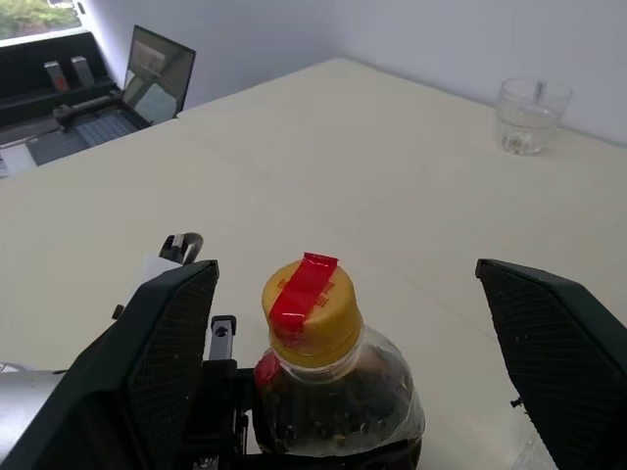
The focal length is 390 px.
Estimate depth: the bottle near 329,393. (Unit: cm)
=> 12.1 centimeters, roughly.
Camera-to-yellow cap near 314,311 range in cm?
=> Around 9.8 centimeters.
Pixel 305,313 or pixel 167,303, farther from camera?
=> I'd go with pixel 305,313.
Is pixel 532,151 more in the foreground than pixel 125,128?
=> yes
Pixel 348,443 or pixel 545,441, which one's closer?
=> Pretty sure it's pixel 545,441.
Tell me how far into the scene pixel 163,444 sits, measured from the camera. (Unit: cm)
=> 6.8 centimeters.
